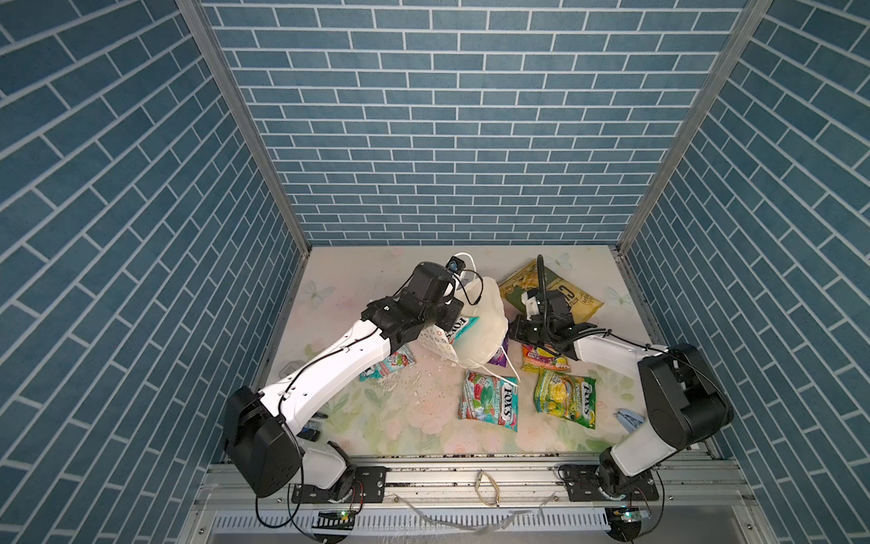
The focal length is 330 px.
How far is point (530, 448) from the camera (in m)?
0.808
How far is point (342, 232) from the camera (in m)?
1.231
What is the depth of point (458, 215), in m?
1.163
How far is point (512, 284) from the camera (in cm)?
105.1
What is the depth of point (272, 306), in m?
1.064
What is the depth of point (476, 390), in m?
0.858
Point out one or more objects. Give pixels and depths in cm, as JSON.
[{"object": "green Fox's mint candy bag", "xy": [403, 358], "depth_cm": 92.7}, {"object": "teal snack packet in bag", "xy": [487, 398], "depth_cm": 84.1}]
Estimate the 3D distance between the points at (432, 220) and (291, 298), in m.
0.562
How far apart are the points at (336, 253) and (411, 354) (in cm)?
52.4
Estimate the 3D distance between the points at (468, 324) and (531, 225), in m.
0.476
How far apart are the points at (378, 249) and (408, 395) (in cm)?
56.9
